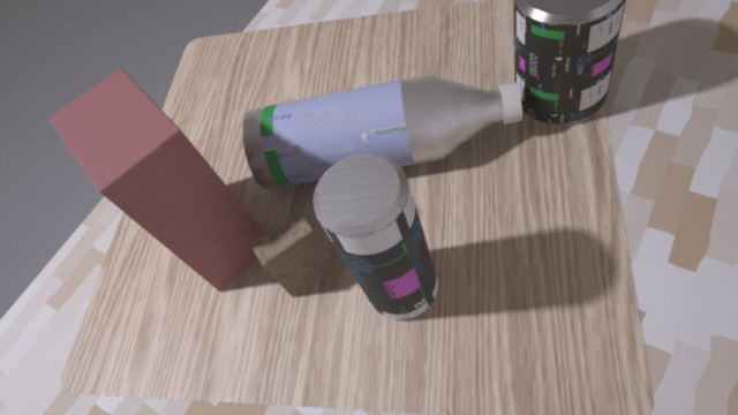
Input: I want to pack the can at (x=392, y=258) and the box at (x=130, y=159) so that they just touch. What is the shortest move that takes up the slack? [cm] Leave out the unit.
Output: 9
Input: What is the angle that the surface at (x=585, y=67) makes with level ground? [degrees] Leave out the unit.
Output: 90
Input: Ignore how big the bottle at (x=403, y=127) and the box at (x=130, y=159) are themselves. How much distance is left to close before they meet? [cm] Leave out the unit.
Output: 2
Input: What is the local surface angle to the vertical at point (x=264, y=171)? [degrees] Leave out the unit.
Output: 17
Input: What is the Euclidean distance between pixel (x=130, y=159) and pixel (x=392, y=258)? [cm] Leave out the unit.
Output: 16
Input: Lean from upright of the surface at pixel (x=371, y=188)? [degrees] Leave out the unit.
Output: 90
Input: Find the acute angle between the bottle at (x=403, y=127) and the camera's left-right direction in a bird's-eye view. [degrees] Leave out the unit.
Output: 2
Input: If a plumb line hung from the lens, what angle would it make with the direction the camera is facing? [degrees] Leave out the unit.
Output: 34
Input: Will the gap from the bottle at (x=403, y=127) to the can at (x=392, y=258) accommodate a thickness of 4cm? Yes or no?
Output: yes
